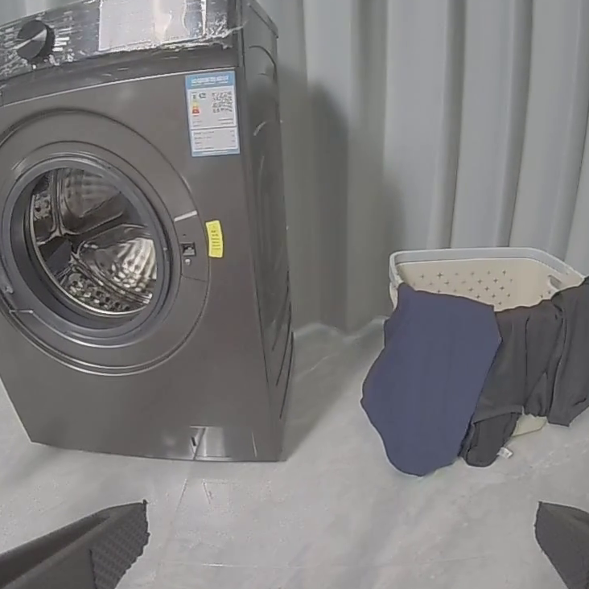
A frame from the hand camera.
### How far back from the lens is the basket?
[a] 242.2 centimeters
[b] 94.1 centimeters
[c] 151.0 centimeters
[d] 388.4 centimeters
[b]

### Depth reading at the washing machine?
[a] 90.4 centimeters
[b] 158.5 centimeters
[a]

### What is the direct line distance between the navy cloth at (423,382) and the basket at (504,279)?
[a] 39.8 centimeters
[b] 69.3 centimeters
[a]

